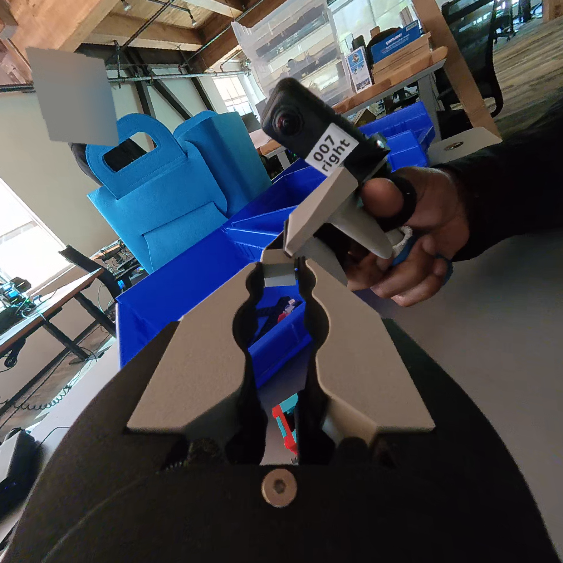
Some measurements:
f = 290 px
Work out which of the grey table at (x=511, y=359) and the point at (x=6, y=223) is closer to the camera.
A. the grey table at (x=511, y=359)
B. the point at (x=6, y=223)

A.

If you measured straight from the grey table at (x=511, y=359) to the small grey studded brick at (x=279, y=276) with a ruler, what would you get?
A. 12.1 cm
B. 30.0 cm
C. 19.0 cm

C.

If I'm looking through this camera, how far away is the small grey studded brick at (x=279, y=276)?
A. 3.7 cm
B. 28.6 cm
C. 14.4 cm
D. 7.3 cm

C.

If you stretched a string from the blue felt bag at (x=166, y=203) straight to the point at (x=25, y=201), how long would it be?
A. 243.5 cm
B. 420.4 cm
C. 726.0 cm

B.

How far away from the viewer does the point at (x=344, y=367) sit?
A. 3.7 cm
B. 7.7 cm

B.

